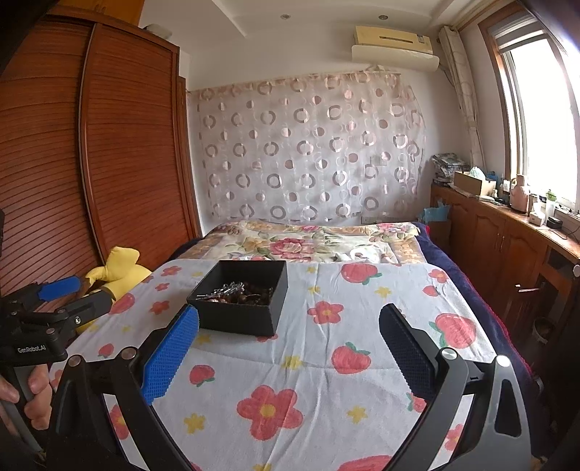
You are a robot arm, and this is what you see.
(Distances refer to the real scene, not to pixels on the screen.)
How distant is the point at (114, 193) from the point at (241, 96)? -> 167.7 centimetres
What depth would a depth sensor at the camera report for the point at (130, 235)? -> 87.4 centimetres
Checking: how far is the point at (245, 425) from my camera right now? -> 16.8 centimetres
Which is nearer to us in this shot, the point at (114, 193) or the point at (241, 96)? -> the point at (114, 193)
